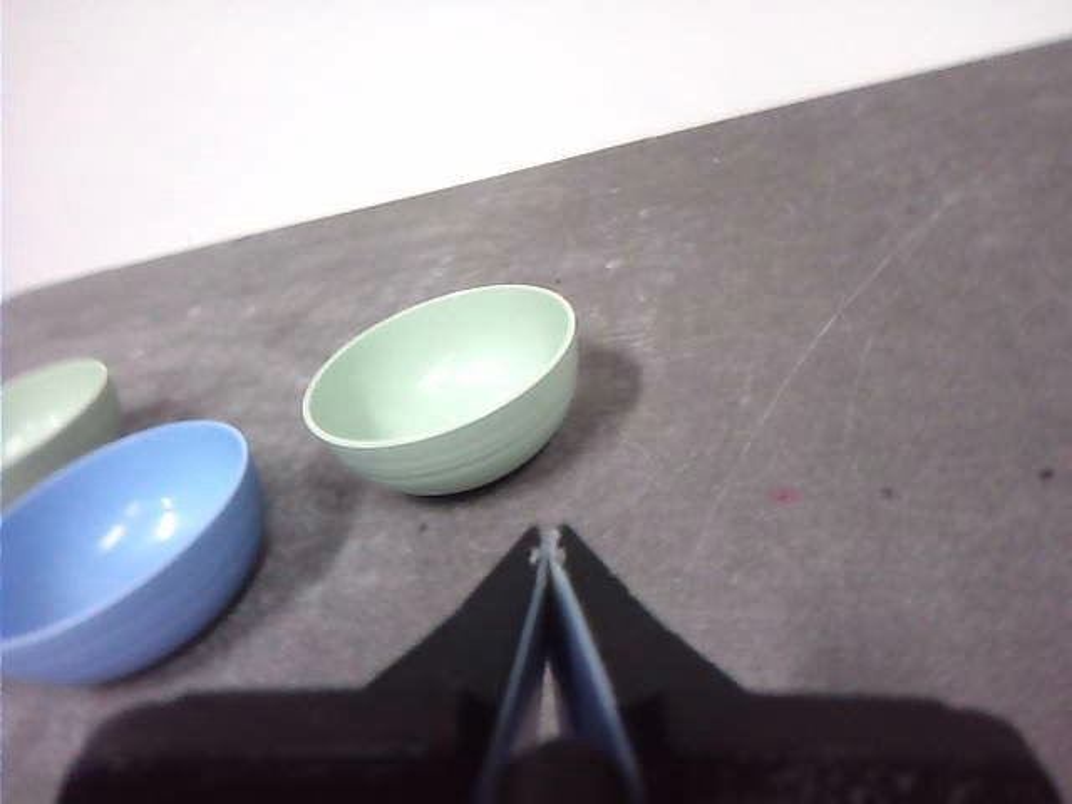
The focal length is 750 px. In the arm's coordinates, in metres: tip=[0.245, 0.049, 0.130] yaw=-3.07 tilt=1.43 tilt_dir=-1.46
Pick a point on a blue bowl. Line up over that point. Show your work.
Blue bowl: pixel (136, 543)
Spot straight below the gripper: below the image
Error right in the image ≈ -0.240 m
Error up in the image ≈ 0.189 m
Image right, in the arm's axes = (cos(yaw), sin(yaw)) = (cos(-3.07), sin(-3.07)) = (-0.997, -0.072)
Image up, in the arm's axes = (-sin(yaw), cos(yaw)) = (0.072, -0.997)
Move = error right · image right + error up · image up = -0.240 · (-0.997, -0.072) + 0.189 · (0.072, -0.997) = (0.253, -0.171) m
Target = tip + move = (0.245, 0.049) + (0.253, -0.171) = (0.498, -0.122) m
Distance to move = √(0.253² + (-0.171)²) = 0.305 m
Lined up before moving (within 0.02 m)? 0.305 ≥ 0.02, so no
